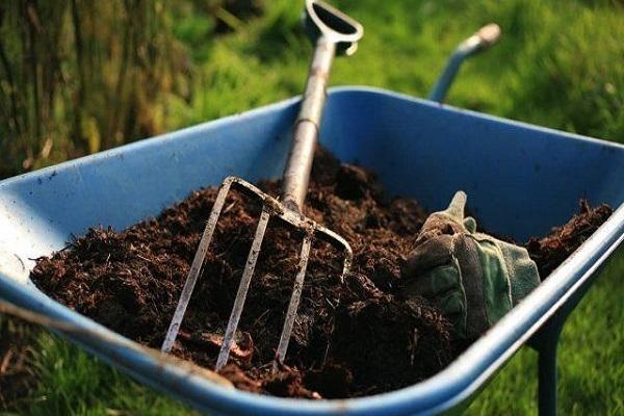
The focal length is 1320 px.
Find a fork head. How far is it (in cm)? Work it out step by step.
Pixel: (251, 263)
Edges: (167, 351), (294, 211)
Size in the image = √((294 - 167)² + (351 - 211)²) = 189 px
Real size ≈ 25.8 cm
Distance = focal length × real size / size in the image = 1320 × 25.8 / 189 = 180.2 cm
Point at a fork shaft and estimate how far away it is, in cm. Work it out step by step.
Pixel: (308, 126)
Edges: (289, 207), (327, 39)
Size in the image = √((327 - 289)² + (207 - 39)²) = 172 px
Real size ≈ 28.5 cm
Distance = focal length × real size / size in the image = 1320 × 28.5 / 172 = 218.7 cm
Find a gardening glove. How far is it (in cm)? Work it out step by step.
Pixel: (467, 271)
Edges: (419, 233), (512, 307)
Size in the image = √((512 - 419)² + (307 - 233)²) = 119 px
Real size ≈ 16.2 cm
Distance = focal length × real size / size in the image = 1320 × 16.2 / 119 = 179.7 cm
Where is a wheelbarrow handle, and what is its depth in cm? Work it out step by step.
Pixel: (462, 56)
Edges: (429, 98), (495, 23)
Size in the image = √((495 - 429)² + (98 - 23)²) = 100 px
Real size ≈ 18.9 cm
Distance = focal length × real size / size in the image = 1320 × 18.9 / 100 = 249.5 cm
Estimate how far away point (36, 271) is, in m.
1.789
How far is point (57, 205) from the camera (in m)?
1.906
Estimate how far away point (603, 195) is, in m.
2.123
